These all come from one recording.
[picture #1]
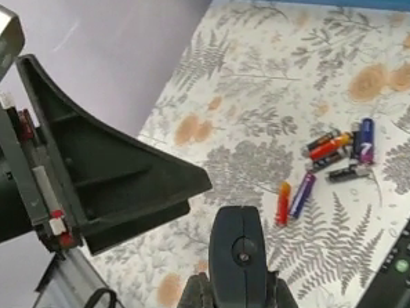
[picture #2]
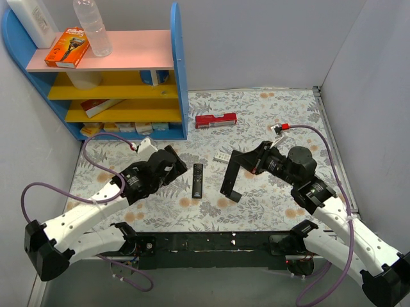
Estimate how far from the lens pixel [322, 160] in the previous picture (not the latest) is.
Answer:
492 mm
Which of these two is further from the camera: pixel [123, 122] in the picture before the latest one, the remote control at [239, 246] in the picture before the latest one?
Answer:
Pixel [123, 122] in the picture before the latest one
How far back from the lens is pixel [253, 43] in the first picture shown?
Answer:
687 mm
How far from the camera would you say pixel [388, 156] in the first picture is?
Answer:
445 mm
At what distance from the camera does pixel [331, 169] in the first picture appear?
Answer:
488 mm
